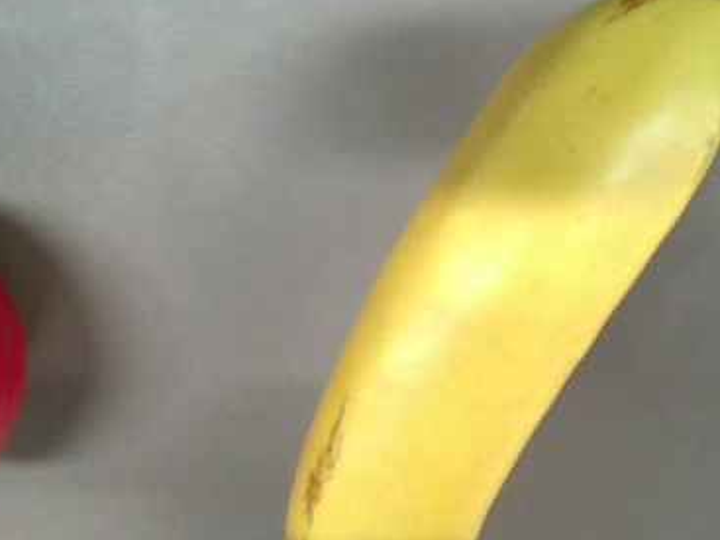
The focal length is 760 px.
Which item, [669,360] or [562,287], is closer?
[562,287]

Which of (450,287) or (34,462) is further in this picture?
(34,462)

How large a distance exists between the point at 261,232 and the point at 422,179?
0.149 ft

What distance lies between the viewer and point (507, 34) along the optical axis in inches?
7.47

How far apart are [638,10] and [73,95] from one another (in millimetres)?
148

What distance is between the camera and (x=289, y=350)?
21.6 cm

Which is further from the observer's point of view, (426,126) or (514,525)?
(514,525)

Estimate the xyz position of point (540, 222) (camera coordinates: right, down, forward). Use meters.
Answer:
(0.026, -0.007, 0.108)

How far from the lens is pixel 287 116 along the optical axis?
200mm

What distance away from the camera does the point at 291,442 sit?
8.78 inches

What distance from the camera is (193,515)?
0.232 metres

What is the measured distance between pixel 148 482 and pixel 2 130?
10.7 cm

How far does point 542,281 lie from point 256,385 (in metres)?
0.128

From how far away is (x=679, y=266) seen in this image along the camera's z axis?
7.84 inches

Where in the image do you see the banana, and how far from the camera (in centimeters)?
(509,348), 11.2 centimeters

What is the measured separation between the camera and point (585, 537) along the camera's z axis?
8.72 inches

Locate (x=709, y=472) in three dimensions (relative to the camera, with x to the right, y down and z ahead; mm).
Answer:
(103, 59, 213)

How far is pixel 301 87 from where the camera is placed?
0.198 metres
